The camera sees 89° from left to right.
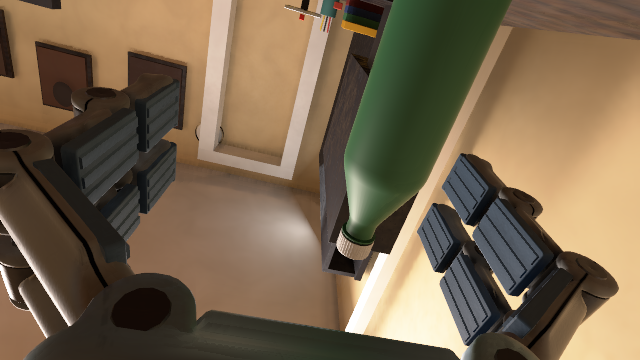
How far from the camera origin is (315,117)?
3471mm

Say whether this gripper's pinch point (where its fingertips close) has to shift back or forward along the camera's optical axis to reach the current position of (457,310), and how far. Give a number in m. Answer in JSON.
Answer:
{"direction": "back", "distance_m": 0.025}

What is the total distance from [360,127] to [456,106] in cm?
6.2

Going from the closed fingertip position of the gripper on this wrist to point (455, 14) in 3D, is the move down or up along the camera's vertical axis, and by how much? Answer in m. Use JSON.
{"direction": "up", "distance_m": 0.082}

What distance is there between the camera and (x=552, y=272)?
0.090m

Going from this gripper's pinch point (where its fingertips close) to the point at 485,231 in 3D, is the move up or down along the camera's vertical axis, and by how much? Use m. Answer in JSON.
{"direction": "down", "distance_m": 0.025}

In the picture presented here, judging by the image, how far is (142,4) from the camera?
2.960 meters

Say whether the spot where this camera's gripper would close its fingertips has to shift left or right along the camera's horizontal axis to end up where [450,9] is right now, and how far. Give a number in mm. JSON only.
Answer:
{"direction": "right", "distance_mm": 72}

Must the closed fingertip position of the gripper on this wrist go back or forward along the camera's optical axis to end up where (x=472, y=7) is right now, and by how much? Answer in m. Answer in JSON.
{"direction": "forward", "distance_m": 0.026}

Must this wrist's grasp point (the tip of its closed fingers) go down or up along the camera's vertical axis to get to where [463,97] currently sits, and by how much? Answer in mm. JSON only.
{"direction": "up", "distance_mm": 45}

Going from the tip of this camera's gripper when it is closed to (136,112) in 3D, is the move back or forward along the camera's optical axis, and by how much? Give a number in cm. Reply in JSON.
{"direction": "back", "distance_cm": 4.2}

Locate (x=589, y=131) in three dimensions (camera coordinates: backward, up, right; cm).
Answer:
(-74.9, 11.1, 61.4)

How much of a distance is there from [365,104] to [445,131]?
0.181 feet

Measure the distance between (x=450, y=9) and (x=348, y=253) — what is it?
0.189 metres

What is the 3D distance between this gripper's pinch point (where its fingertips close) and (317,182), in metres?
3.688

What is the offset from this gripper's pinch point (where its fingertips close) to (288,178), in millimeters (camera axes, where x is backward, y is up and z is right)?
(-3387, 10, -336)

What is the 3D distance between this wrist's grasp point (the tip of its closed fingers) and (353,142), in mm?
92

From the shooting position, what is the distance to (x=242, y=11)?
2.997 metres

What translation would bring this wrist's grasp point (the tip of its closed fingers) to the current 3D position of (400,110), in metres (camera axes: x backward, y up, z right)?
(-0.055, 0.036, 0.052)

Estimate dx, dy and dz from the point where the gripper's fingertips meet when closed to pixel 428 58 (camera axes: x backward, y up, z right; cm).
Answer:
(-3.9, 6.3, 6.4)
